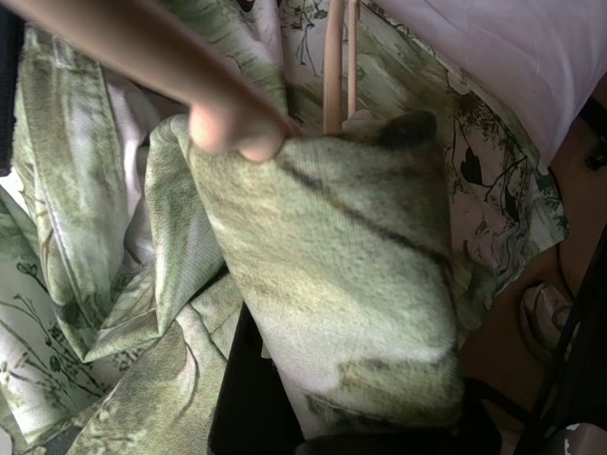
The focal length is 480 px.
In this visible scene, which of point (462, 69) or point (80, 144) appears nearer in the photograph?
point (80, 144)

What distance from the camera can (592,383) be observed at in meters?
0.260

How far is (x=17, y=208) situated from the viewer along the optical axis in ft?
0.696

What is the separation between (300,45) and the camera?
0.938 feet

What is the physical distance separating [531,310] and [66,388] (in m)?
0.919

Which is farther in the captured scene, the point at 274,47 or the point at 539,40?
the point at 539,40

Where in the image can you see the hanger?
(335, 47)

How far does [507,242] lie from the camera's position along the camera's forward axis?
322mm

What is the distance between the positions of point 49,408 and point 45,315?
4.1 cm

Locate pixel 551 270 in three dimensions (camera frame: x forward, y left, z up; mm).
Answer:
(991, -504, -88)

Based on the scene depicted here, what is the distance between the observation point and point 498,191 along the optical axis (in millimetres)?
312

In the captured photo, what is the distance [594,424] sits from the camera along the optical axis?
25.2cm

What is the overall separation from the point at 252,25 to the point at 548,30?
0.745 ft

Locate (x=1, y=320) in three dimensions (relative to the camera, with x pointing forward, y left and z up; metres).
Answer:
(0.181, 0.123, -0.038)

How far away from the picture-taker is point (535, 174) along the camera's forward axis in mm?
345

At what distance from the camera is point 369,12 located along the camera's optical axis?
11.84 inches

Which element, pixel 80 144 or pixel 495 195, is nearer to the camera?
pixel 80 144

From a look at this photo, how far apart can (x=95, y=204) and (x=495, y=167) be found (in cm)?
24.8
